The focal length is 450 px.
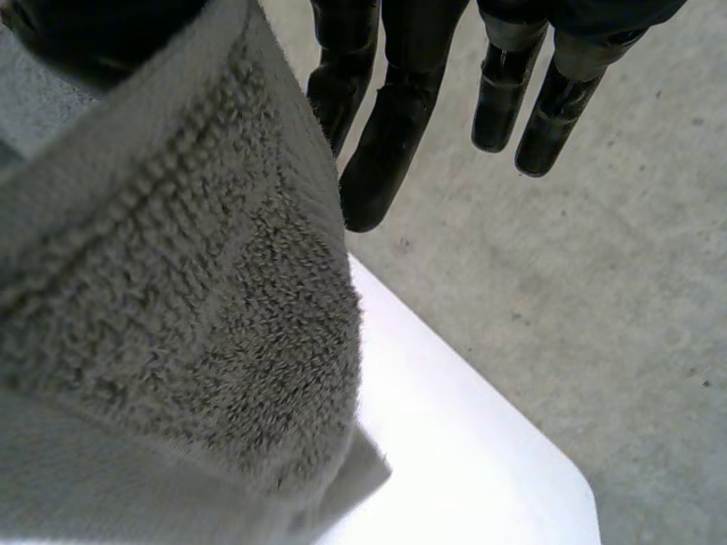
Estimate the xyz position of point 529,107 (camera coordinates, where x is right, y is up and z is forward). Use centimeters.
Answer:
(24.2, 23.0, 63.2)

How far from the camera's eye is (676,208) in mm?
577

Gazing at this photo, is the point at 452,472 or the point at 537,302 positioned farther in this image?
the point at 537,302

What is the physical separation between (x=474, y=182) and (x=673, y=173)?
0.254 meters

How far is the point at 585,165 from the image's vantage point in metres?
0.612

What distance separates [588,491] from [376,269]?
449mm

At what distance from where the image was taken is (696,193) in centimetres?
56.7

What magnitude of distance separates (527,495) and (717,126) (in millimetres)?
505

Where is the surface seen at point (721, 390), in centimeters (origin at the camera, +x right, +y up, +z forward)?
(47.6, -15.9, 58.2)

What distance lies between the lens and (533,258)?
65.4cm

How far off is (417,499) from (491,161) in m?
0.473

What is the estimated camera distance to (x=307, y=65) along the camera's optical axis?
2.471 ft

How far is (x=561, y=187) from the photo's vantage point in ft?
2.057

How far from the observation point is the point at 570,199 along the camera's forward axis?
24.58 inches

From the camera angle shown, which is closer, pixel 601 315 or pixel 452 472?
pixel 452 472

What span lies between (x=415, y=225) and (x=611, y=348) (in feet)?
1.100

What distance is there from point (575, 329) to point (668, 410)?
0.159 m

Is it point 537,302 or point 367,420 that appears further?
point 537,302

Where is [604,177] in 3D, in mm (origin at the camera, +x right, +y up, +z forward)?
(334, 124, 605)

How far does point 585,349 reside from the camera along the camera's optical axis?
0.641 m

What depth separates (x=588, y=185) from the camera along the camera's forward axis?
0.613 meters
